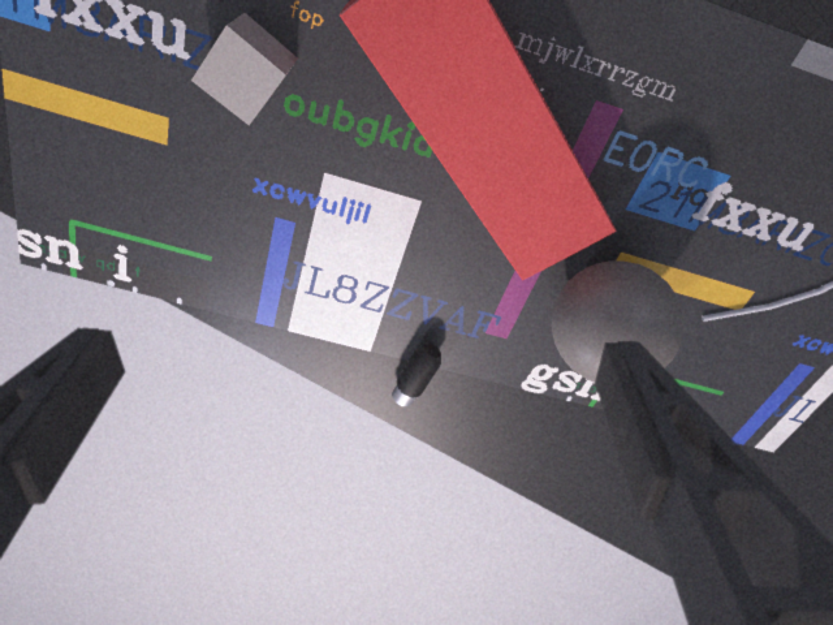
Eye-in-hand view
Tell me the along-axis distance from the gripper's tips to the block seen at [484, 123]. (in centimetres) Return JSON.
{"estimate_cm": 19.4}

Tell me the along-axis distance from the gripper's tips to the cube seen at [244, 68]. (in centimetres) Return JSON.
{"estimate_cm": 19.5}

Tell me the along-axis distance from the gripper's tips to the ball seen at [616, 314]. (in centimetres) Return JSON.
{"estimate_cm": 16.5}

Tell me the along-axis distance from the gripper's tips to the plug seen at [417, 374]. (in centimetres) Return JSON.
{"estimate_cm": 20.6}

